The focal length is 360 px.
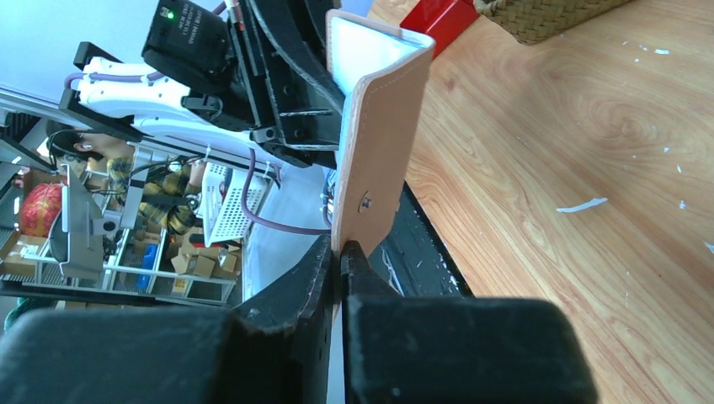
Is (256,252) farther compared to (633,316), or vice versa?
(256,252)

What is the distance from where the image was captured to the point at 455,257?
1.096 feet

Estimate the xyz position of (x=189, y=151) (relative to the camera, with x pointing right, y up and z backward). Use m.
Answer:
(-0.362, 0.108, -0.792)

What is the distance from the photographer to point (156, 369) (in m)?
0.03

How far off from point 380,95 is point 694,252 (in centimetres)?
19.3

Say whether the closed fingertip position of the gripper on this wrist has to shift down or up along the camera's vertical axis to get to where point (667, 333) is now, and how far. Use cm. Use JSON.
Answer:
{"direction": "down", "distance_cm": 5.3}

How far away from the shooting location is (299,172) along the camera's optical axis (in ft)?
2.53

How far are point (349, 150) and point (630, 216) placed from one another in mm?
198

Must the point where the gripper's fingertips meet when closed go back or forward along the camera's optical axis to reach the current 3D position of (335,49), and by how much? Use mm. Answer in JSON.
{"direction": "forward", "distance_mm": 49}

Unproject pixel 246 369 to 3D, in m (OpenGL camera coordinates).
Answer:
(-0.013, -0.020, -0.043)

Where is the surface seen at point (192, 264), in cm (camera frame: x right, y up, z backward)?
(-182.1, -73.3, -407.1)

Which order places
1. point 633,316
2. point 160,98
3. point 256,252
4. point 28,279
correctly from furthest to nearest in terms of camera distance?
point 28,279 > point 256,252 > point 160,98 > point 633,316

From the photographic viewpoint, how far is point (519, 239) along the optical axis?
281mm

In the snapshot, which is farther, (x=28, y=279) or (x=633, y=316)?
(x=28, y=279)

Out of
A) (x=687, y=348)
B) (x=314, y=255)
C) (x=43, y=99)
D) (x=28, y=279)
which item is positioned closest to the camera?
(x=314, y=255)

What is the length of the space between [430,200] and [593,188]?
163 millimetres

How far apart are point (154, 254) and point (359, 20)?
180.85 inches

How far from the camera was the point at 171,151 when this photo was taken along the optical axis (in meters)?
0.78

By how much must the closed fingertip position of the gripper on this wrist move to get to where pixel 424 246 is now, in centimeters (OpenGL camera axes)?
(8.0, -3.0, -22.6)

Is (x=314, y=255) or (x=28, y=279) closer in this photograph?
(x=314, y=255)

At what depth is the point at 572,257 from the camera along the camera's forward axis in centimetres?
24.2

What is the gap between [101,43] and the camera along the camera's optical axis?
0.64m

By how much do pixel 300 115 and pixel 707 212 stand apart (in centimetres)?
23.9

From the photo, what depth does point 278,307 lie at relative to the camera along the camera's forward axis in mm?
76

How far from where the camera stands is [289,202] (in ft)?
2.58

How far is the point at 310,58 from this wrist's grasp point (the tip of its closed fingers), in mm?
127

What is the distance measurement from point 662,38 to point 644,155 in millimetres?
77
